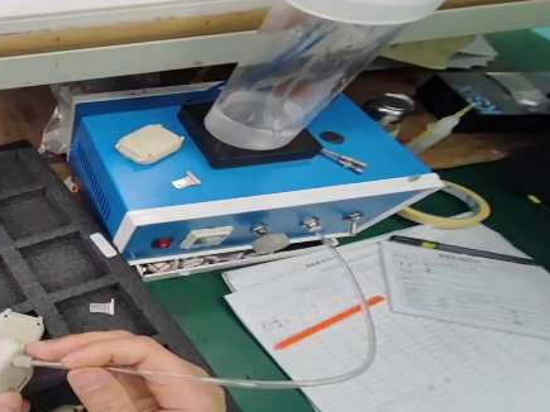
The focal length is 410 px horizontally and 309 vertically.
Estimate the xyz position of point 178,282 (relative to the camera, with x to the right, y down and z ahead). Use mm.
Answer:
(-78, 97, 410)

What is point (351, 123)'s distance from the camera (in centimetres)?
45.1

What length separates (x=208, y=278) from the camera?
42.8 centimetres

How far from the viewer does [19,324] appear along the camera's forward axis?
245 millimetres

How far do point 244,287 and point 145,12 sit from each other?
1.028ft

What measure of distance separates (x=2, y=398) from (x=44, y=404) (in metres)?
0.066

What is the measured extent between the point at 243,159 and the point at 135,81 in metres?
0.187

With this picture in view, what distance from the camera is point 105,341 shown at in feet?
0.645

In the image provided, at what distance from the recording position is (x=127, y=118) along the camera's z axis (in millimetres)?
361

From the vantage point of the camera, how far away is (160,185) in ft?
1.068

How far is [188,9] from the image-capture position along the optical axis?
0.940 ft

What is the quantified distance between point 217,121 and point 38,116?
0.262m

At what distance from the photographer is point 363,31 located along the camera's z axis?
0.910 feet

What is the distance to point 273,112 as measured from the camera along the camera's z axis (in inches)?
13.72

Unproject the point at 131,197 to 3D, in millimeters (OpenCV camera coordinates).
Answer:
(-94, -10, 309)

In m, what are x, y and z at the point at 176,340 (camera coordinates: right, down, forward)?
(-0.060, 0.130, 0.305)

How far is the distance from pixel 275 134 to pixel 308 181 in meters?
0.055
